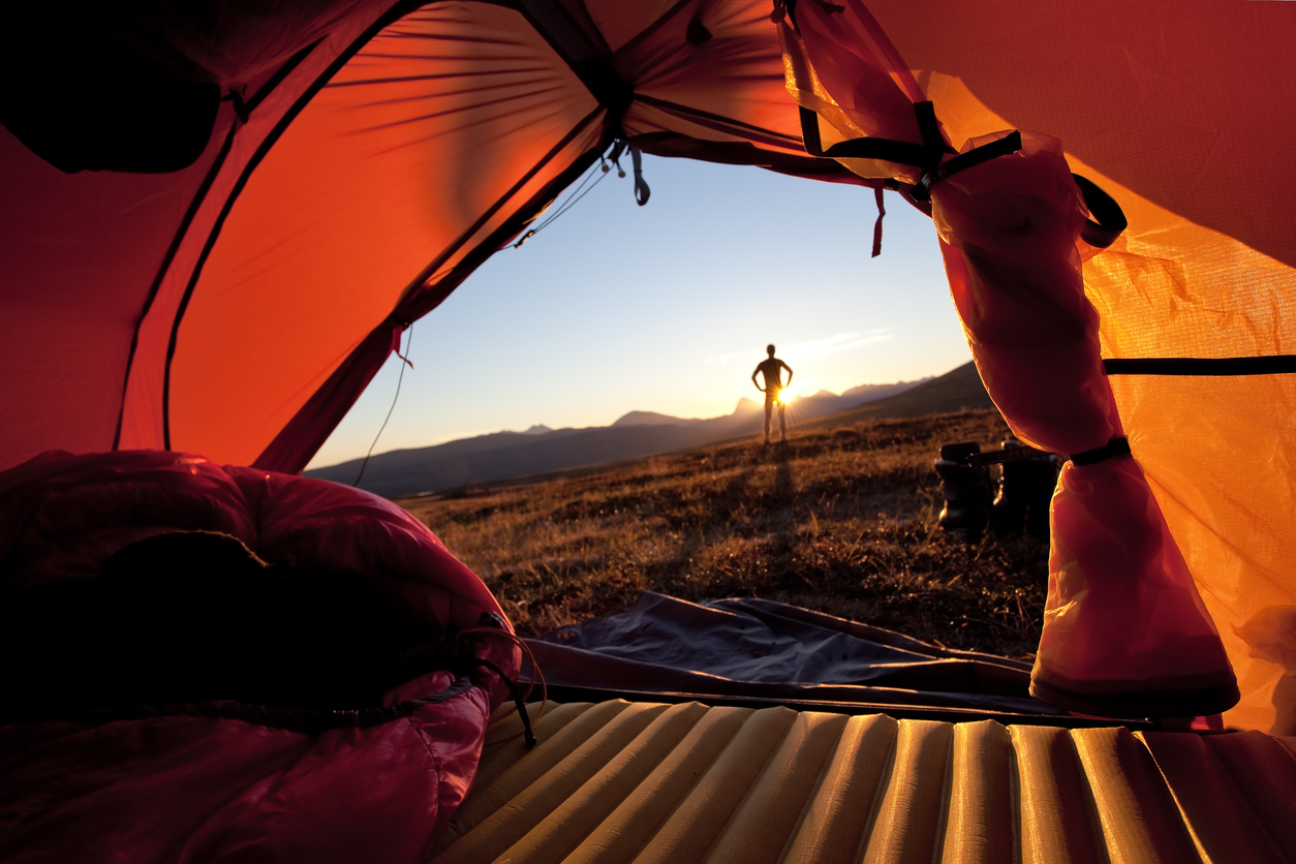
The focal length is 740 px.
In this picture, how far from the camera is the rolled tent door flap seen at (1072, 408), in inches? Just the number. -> 33.6
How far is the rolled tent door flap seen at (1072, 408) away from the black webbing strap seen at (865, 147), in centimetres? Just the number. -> 39.3
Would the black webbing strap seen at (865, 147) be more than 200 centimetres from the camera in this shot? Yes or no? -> No
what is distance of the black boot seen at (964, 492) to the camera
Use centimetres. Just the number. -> 163.9
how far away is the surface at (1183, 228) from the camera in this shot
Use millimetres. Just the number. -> 891
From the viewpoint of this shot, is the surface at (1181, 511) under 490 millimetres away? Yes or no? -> No
